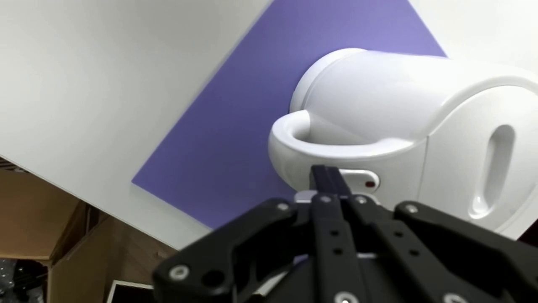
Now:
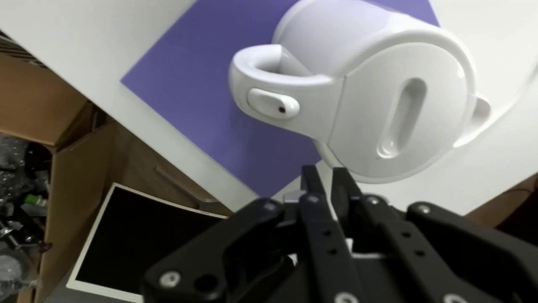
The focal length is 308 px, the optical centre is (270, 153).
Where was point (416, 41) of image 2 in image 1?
[497, 85]
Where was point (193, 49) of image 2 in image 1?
[210, 132]
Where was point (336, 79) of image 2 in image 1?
[417, 141]
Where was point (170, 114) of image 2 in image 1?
[191, 205]
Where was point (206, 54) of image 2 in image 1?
[224, 133]
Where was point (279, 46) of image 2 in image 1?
[306, 112]
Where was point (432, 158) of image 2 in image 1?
[525, 206]
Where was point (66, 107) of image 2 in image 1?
[57, 214]
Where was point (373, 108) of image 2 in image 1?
[461, 166]
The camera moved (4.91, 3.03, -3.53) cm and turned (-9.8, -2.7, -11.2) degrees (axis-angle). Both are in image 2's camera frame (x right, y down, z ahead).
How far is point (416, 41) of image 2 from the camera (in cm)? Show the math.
Same point in image 1: (497, 85)
Lens distortion: small
Without the rotation = (497, 85) rotated by (9.8, 2.7, 11.2) degrees = (546, 75)
Disparity in x = 546 - 416 = 130 px
Pixels from centre = 546 - 270 = 276 px
Depth = (focal length * move right - pixels from centre * move ahead) / disparity = (308 * 4.91 - 276 * (-3.53)) / 130 = (1512.28 - (-974.28)) / 130 = 2486.56 / 130 = 19.1 cm
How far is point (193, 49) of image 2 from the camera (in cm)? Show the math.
Same point in image 1: (210, 132)
Lens distortion: small
Without the rotation = (210, 132) rotated by (9.8, 2.7, 11.2) degrees = (234, 68)
Disparity in x = 234 - 193 = 41 px
Pixels from centre = 234 - 270 = -36 px
Depth = (focal length * move right - pixels from centre * move ahead) / disparity = (308 * 4.91 - (-36) * (-3.53)) / 41 = (1512.28 - 127.08) / 41 = 1385.2 / 41 = 33.8 cm
